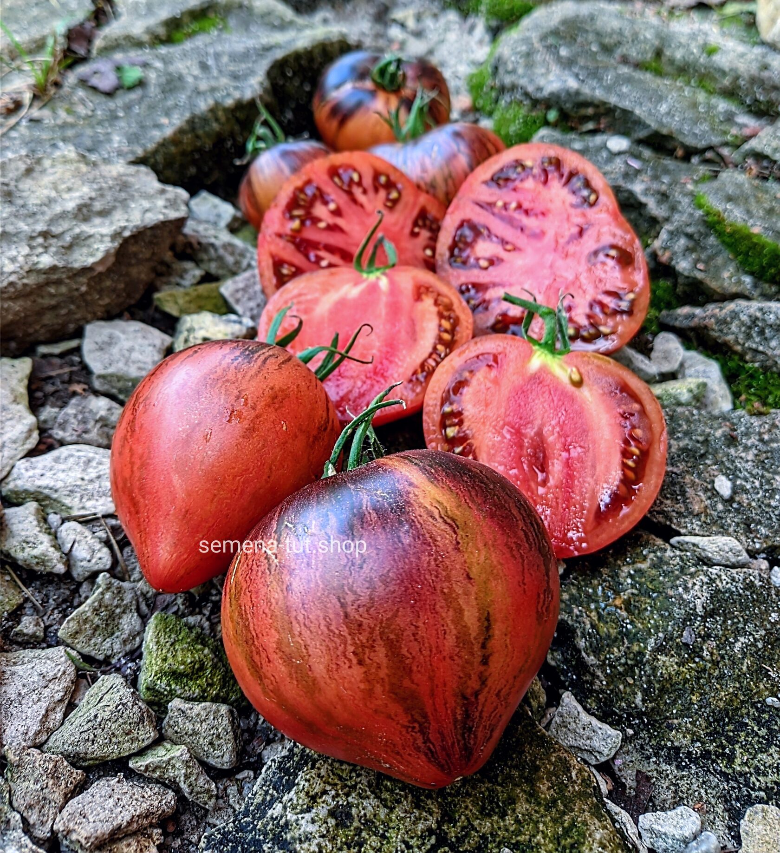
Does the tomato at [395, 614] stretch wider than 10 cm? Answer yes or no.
no
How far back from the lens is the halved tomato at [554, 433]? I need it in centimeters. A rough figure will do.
32 cm
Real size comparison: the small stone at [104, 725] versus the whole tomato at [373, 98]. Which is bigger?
the whole tomato
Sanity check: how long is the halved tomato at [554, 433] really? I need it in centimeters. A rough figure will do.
8 cm
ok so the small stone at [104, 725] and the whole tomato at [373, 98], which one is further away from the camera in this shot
the whole tomato
